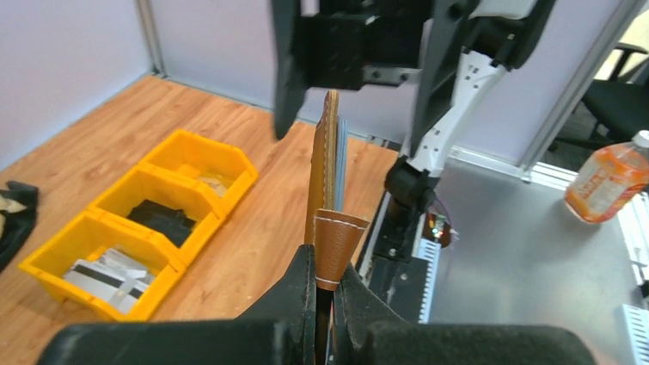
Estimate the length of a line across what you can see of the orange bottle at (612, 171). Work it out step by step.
True size ~ 10.8 cm
Edges: (595, 152), (634, 195)
Apparent size = sqrt((634 - 595)**2 + (195 - 152)**2) = 58 px
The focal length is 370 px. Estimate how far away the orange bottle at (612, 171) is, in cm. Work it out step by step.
Depth = focal length * true size / apparent size = 370 * 10.8 / 58 = 68.9 cm
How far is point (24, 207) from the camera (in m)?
0.630
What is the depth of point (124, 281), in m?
0.567
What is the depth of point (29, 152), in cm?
75.3
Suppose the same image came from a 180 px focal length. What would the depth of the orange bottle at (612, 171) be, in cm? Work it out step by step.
Depth = focal length * true size / apparent size = 180 * 10.8 / 58 = 33.5 cm
